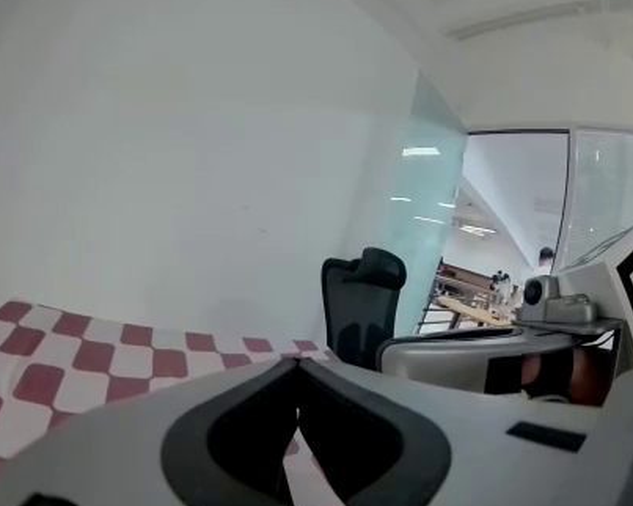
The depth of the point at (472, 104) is 1.796 meters.
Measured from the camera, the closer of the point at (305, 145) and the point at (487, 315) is the point at (305, 145).
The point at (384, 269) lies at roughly 1.099 meters from the camera.
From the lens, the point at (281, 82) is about 0.990 meters away.
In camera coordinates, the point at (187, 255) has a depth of 0.971 meters.
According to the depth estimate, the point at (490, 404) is 0.053 meters from the camera.
